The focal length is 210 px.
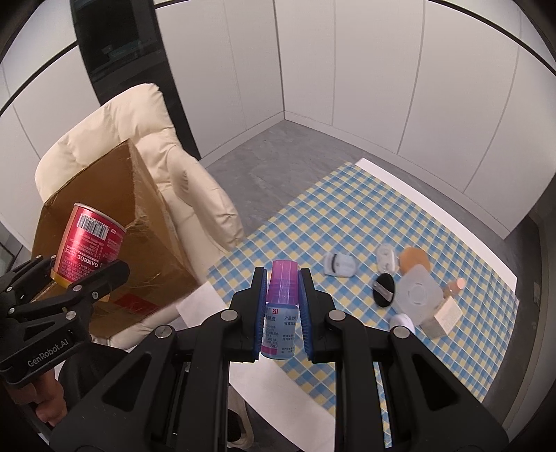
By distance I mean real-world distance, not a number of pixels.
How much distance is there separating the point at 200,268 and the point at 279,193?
0.732 meters

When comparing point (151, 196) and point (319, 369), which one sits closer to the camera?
point (319, 369)

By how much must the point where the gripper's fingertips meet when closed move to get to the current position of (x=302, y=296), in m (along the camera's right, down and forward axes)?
(0.010, 0.000, -0.033)

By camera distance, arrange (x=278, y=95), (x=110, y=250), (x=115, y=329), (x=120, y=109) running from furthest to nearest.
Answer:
(x=278, y=95) → (x=120, y=109) → (x=115, y=329) → (x=110, y=250)

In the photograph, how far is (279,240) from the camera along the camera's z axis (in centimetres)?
38.5

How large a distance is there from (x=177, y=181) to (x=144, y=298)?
0.290 metres

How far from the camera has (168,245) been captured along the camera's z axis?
29.2 cm

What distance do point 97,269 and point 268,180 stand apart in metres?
1.072

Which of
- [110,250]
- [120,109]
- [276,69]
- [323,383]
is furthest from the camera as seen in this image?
[276,69]

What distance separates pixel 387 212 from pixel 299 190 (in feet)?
2.332

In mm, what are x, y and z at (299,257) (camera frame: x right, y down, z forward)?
(35, 65, 361)

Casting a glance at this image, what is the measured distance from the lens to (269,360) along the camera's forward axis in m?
0.264

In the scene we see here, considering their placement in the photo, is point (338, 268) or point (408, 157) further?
point (408, 157)

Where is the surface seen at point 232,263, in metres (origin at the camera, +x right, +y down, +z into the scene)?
(-0.079, 0.076, 0.364)

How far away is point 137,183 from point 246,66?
1150 millimetres

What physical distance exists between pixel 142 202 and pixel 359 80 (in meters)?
1.177

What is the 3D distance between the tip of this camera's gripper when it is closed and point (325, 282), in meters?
0.224

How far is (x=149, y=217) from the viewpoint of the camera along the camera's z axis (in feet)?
0.838

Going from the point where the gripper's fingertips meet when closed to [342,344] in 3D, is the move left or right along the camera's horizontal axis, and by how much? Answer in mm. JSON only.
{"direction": "right", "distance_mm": 21}

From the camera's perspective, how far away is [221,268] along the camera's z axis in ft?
1.177

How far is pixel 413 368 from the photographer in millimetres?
45

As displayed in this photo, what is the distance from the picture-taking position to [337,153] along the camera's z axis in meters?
1.247

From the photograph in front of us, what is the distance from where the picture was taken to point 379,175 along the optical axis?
0.465 m

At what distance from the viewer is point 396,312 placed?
0.283m

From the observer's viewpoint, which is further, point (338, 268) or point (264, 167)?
point (264, 167)

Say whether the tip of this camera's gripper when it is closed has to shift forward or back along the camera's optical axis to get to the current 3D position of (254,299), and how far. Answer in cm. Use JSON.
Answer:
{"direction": "back", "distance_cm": 3.8}

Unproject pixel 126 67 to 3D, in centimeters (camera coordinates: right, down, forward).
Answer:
(-65.5, -65.6, 56.6)
